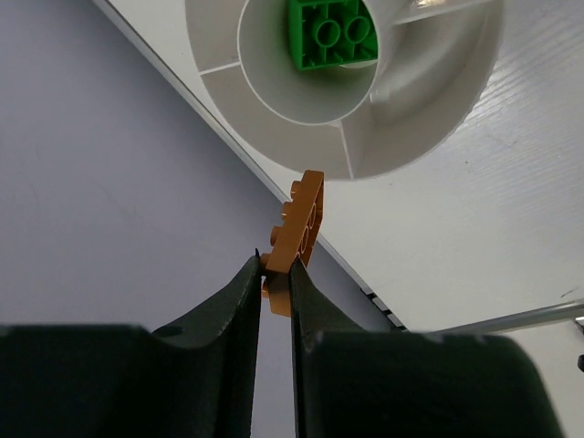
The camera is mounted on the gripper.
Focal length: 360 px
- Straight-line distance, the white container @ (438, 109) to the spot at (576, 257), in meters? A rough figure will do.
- About 0.19 m
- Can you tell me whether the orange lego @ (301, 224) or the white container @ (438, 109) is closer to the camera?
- The orange lego
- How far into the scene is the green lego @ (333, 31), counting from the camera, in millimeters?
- About 180 mm
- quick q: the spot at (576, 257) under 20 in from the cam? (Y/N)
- Y
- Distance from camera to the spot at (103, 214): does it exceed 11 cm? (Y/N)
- Y
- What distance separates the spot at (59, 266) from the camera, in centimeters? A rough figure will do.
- About 24 cm
